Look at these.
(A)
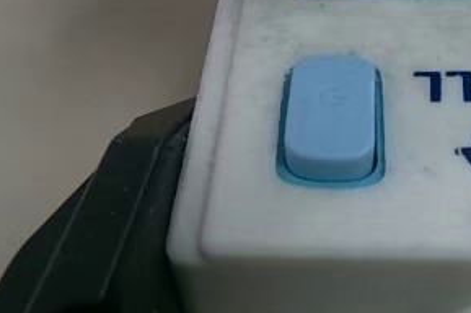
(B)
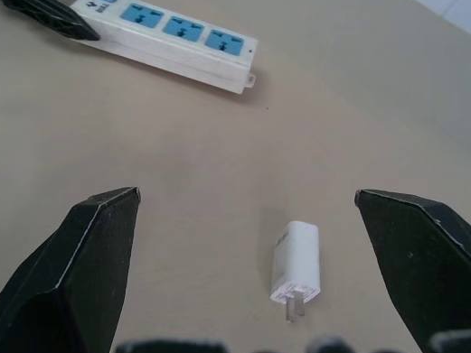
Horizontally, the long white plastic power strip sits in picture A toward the right.
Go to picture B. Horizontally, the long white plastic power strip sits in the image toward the left.
